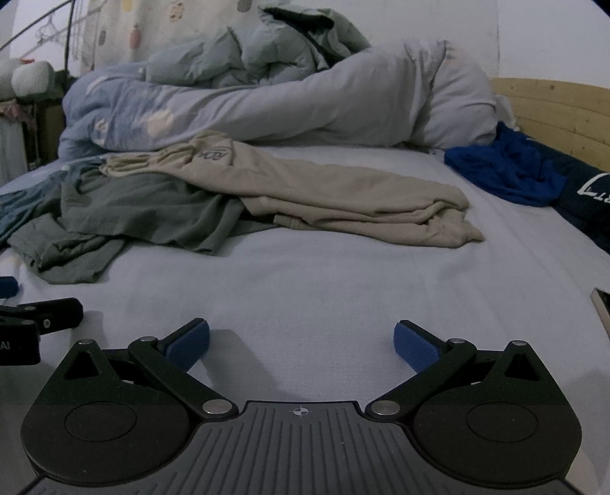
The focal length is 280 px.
depth check: the bright blue garment at (507, 171) vs the spot at pixel (370, 188), which is farther
Answer: the bright blue garment at (507, 171)
Guess how far the spot at pixel (340, 259) is from the lens. Roughly is fine.
Answer: around 21 cm
depth of the spot at pixel (142, 118)
Roughly is fine.
Answer: around 57 cm
Which is the closer of the two, the spot at pixel (515, 322) or the spot at pixel (305, 84)?
Answer: the spot at pixel (515, 322)
